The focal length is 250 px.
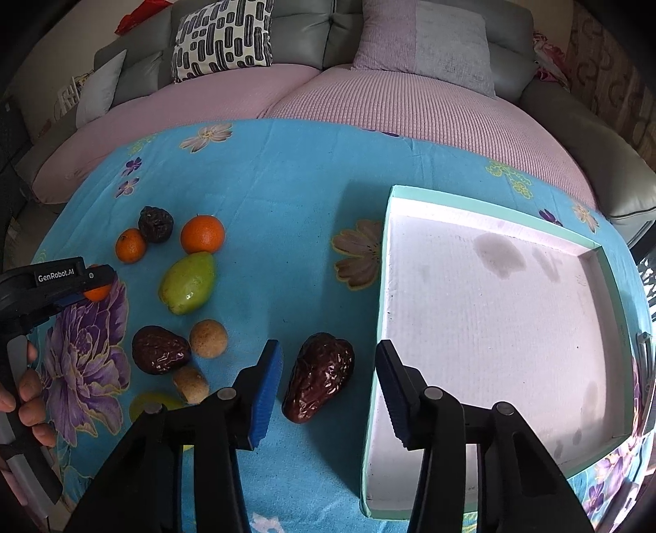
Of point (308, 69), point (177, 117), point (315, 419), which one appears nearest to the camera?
point (315, 419)

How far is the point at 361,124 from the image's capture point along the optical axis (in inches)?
13.22

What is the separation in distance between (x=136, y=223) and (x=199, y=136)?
0.177m

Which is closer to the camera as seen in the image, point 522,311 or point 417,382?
point 417,382

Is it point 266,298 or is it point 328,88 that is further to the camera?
point 328,88

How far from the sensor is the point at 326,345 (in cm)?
13.3

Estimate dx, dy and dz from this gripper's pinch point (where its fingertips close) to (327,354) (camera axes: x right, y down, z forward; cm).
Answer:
(-0.1, 0.2, 0.1)

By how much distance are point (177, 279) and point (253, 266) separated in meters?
0.062

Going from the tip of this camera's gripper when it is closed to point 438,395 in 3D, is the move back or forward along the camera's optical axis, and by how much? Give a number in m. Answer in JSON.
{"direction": "back", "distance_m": 0.059}

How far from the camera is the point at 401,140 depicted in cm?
28.6

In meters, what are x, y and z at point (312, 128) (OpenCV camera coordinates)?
(-0.020, -0.206, 0.293)

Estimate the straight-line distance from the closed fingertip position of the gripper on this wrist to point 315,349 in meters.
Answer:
0.008

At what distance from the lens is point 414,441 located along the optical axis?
0.062m

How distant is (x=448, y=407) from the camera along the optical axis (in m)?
0.064

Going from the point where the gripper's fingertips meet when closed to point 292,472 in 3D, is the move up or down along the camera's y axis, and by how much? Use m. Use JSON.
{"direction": "down", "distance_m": 0.079}

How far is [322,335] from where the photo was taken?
13.7 cm

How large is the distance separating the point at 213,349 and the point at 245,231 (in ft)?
0.358

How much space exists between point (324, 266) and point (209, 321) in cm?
9.4

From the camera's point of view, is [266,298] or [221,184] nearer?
[266,298]

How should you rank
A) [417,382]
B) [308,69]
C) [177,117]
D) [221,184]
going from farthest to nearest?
[308,69]
[177,117]
[221,184]
[417,382]

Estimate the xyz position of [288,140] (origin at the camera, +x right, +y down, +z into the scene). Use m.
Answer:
(-0.048, -0.180, 0.280)

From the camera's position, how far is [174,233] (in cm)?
21.3

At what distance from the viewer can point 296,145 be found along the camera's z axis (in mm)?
273

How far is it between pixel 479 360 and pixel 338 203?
0.585 feet

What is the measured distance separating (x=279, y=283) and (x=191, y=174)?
202mm

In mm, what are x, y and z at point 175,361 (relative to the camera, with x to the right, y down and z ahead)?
(-100, 53, 139)

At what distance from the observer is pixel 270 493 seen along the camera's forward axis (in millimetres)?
111
